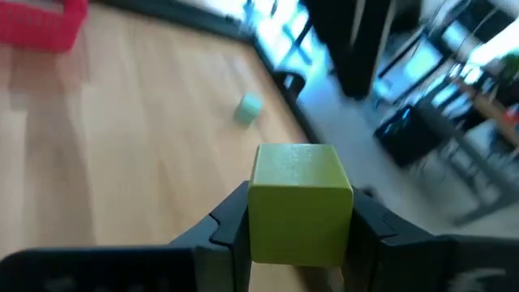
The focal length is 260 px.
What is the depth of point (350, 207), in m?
0.07
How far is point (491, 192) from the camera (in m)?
2.58
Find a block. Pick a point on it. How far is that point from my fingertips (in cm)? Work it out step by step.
Where the fingertips would meet: pixel (290, 192), depth ≈ 10.9 cm
Block: pixel (300, 202), depth ≈ 7.7 cm
Ahead = object depth − fingertip depth = 7.7 − 10.9 = -3.2 cm
Right of the fingertips ≈ 0.0 cm
Down from the fingertips ≈ -0.2 cm
Straight-line distance = √(ahead² + right² + down²) = √((-3.2)² + 0.0² + (-0.2)²) = 3.2 cm
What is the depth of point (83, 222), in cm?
21.3
